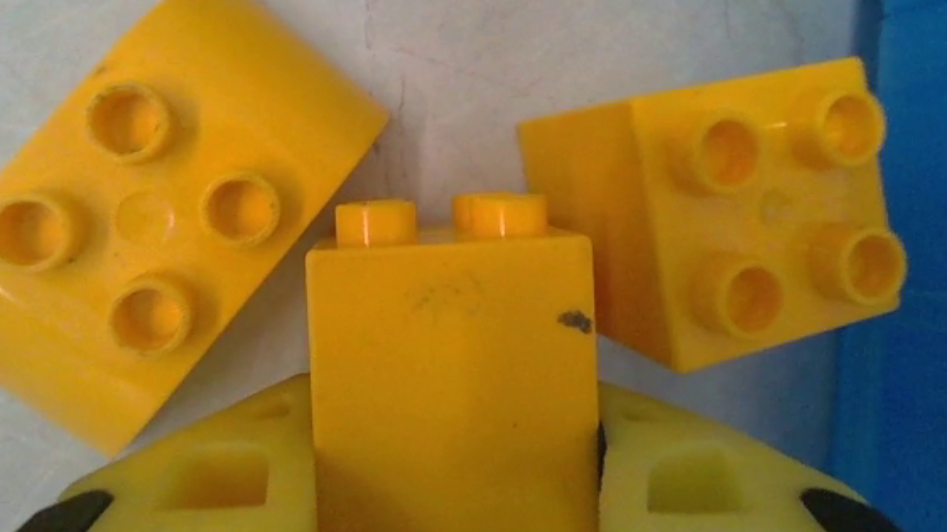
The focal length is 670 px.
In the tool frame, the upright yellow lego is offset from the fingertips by 1 millimeter to the left, 26 millimeters up and 14 millimeters back.
